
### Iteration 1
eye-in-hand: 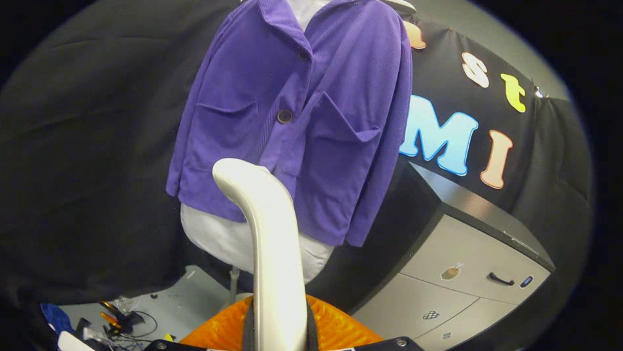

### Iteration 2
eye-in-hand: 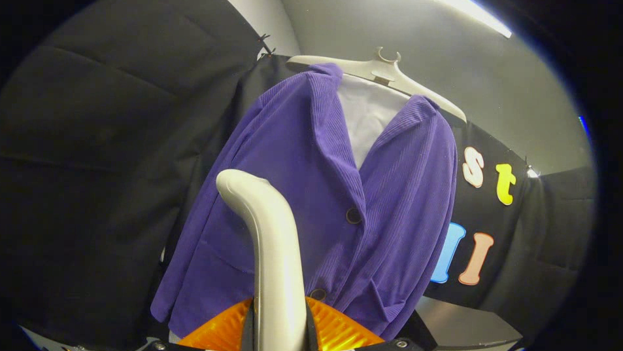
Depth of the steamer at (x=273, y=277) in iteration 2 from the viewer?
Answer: 10.6 cm
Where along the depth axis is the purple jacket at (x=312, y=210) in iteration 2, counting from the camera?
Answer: 26.6 cm
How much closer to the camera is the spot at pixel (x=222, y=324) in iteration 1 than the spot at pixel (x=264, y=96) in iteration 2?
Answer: 26.7 cm
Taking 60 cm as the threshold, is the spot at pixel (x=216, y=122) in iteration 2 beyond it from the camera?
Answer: Yes
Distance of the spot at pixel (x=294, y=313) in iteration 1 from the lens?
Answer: 8.9 cm
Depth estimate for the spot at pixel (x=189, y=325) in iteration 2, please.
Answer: 20.9 cm
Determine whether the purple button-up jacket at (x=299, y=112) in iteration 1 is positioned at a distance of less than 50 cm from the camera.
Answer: Yes
